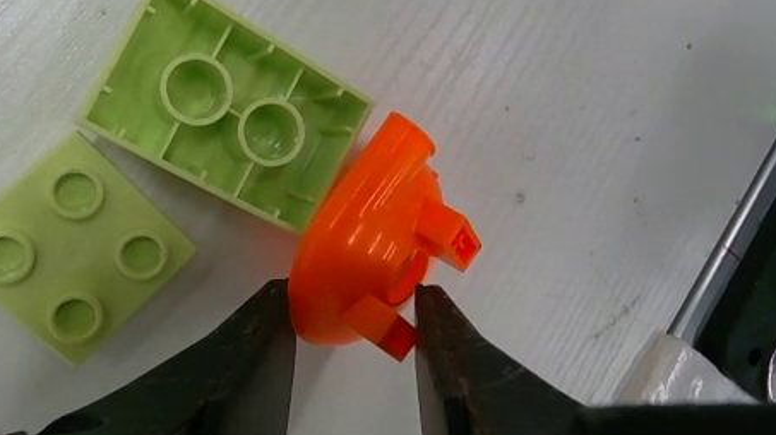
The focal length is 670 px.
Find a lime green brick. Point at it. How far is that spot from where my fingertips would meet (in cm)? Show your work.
Where the fingertips would meet: pixel (351, 296), depth ≈ 14.9 cm
Lime green brick: pixel (71, 249), depth ≈ 11.9 cm
Forward = object depth - fingertip depth = 11.9 - 14.9 = -3.0 cm
Right of the fingertips ≈ -4.9 cm
Down from the fingertips ≈ -1.2 cm
Straight-line distance = sqrt(forward^2 + right^2 + down^2) = sqrt((-3.0)^2 + (-4.9)^2 + (-1.2)^2) = 5.9 cm
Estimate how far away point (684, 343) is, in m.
0.208
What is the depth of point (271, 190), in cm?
13.5
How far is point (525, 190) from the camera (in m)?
0.181
